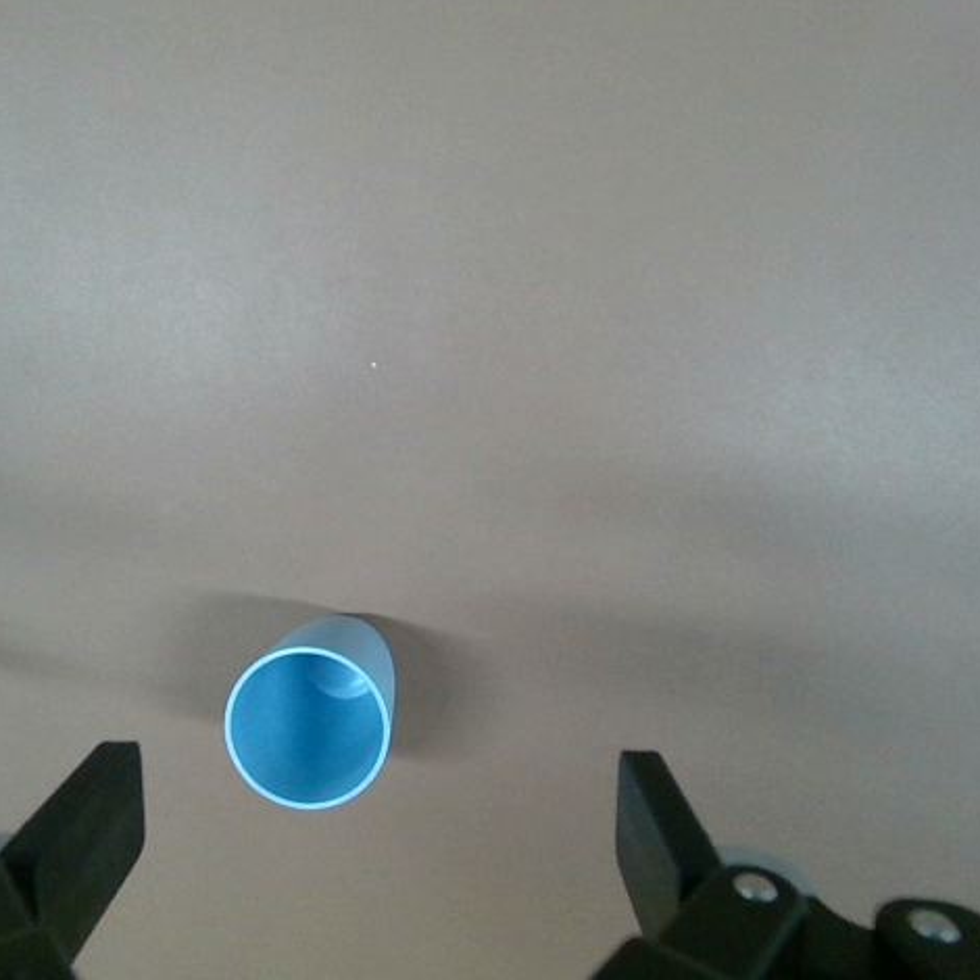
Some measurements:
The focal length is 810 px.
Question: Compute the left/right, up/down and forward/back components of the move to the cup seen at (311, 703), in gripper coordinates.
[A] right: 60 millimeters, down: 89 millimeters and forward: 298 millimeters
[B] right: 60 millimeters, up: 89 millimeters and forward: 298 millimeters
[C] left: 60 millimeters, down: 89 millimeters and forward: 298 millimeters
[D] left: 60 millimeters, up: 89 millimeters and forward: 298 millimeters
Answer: C

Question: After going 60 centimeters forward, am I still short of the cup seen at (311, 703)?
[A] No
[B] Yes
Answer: A

